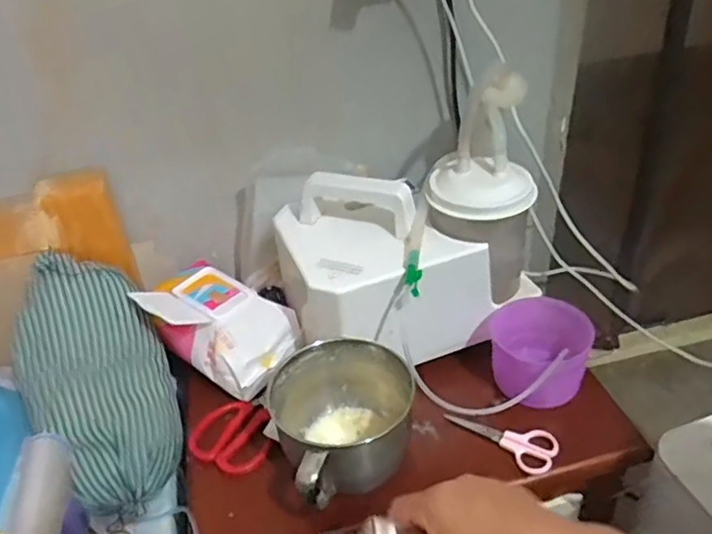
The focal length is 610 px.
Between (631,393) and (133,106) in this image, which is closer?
(133,106)

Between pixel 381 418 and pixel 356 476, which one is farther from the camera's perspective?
pixel 381 418

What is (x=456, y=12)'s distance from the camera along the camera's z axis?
67.3 centimetres

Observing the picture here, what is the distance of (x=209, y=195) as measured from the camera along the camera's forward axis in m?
0.83

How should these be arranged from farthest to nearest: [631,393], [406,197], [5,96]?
[631,393] > [5,96] > [406,197]

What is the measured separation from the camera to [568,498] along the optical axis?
645mm

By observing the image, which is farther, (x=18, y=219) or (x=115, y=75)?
(x=115, y=75)

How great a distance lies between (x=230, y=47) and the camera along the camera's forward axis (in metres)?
0.80

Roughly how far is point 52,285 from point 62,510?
30.4cm

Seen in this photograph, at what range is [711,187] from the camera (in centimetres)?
119.4

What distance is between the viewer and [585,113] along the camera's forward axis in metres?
1.02

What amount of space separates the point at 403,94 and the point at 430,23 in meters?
0.09

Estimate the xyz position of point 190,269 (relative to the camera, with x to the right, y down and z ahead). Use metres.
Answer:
(-0.216, 0.003, 0.796)

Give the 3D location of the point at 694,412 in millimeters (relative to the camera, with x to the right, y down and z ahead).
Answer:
(622, 268, 1122)

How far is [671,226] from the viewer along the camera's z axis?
131.5cm

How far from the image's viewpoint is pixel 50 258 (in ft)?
2.30

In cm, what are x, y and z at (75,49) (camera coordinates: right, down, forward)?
(-34.9, -27.0, 76.0)

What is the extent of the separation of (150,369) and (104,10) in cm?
44.6

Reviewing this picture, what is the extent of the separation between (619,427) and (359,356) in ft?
0.93

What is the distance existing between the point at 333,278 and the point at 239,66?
34.9 cm

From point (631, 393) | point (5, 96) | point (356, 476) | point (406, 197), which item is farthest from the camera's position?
point (631, 393)

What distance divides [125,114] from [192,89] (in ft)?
0.30

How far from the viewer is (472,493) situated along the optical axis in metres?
0.36
